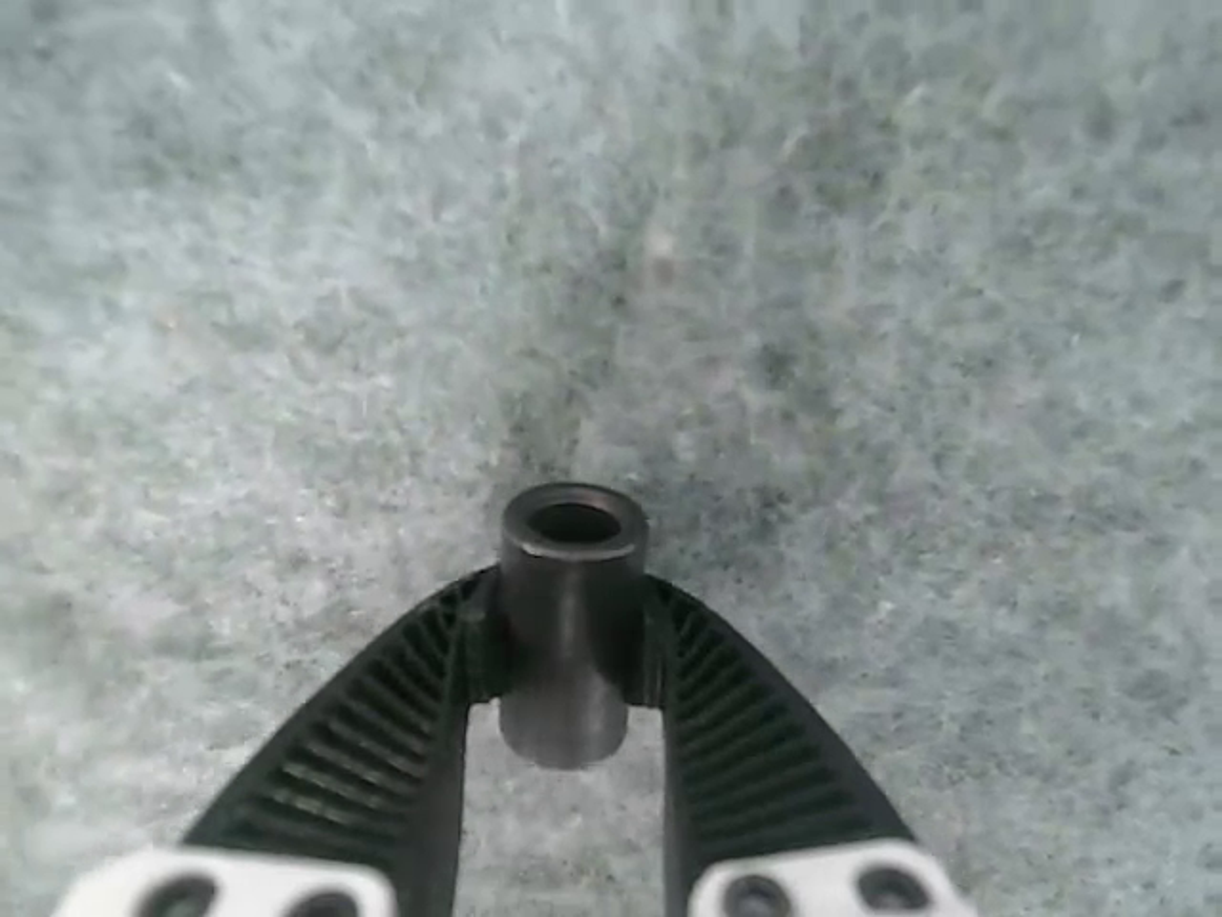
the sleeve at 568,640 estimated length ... 3.9 cm
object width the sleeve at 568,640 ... 1.9 cm
